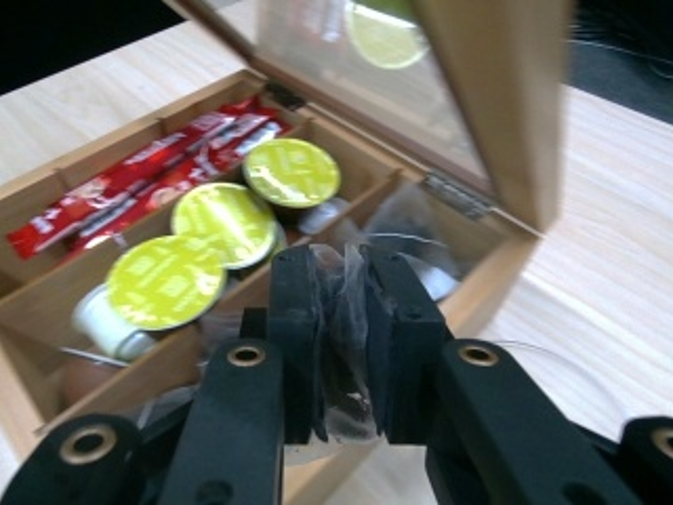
The z-distance from the camera to the green pods located at 207,238 is twenty-three centimetres.
The direct distance between the green pods located at 207,238 and the spot at 263,97 works out to thirteen centimetres.
The spot at 123,318 is at a depth of eighteen centimetres.
Measured from the camera, the spot at 451,360 is seven centimetres away.
Measured from the camera, the farther of the spot at 11,129 and the spot at 415,320 is the spot at 11,129.
Along the camera's viewing axis, the spot at 430,402 is eight centimetres out.
The spot at 263,97 sits thirty-one centimetres from the camera.
The spot at 200,293 appears at a camera distance of nineteen centimetres.
